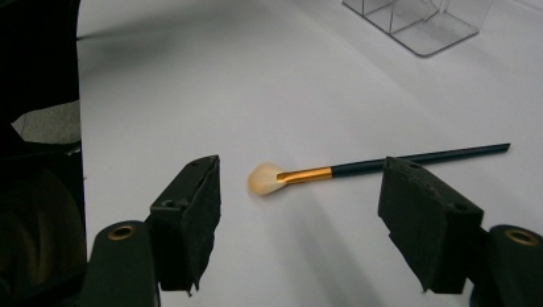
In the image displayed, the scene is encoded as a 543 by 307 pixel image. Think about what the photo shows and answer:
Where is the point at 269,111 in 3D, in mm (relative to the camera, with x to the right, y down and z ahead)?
(-2, -35, 236)

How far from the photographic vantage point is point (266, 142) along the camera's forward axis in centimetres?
21.7

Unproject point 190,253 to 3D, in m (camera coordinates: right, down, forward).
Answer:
(-0.020, 0.025, 0.071)

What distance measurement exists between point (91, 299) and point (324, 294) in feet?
0.41

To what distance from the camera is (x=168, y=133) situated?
249mm

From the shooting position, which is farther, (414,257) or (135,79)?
(135,79)

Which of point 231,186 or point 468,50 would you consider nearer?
point 231,186

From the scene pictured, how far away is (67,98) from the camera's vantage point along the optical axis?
104.1 cm

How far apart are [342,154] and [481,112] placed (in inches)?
3.81

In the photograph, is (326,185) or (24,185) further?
(24,185)

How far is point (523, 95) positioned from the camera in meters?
0.19

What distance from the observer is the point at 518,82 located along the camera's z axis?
0.646ft

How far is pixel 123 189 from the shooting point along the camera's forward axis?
8.78 inches

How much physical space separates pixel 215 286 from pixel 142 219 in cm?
7.6

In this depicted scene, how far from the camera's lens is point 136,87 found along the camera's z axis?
30.1cm

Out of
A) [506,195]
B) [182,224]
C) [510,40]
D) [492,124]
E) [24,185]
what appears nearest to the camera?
[182,224]

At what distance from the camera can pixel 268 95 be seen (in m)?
0.25

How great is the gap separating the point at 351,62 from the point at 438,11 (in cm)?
9.4

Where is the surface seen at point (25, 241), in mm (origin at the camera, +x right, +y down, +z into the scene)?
(-255, 92, 296)

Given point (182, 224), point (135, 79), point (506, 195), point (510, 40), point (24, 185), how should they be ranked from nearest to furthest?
point (182, 224) < point (506, 195) < point (510, 40) < point (135, 79) < point (24, 185)

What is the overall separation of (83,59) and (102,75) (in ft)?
0.20

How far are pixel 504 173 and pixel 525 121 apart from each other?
1.72 inches

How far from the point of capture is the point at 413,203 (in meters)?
0.08
